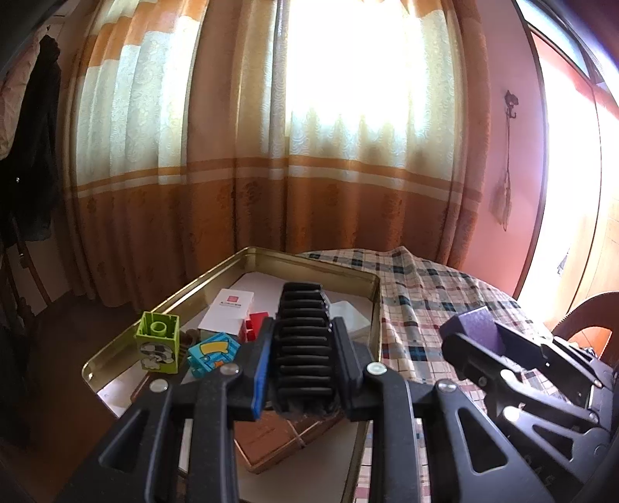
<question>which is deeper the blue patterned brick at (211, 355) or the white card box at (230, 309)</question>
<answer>the white card box</answer>
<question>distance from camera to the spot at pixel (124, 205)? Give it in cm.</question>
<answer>approximately 76.9cm</answer>
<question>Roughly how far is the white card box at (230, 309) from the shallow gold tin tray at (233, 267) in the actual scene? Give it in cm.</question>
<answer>approximately 9.5cm</answer>
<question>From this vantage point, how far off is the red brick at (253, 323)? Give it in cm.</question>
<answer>approximately 21.0cm</answer>
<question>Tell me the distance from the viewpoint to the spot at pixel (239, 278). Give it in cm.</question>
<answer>approximately 33.4cm</answer>
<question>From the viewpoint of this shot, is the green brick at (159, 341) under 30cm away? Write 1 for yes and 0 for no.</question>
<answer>1</answer>
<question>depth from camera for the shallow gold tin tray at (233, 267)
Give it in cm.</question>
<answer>approximately 31.2cm</answer>
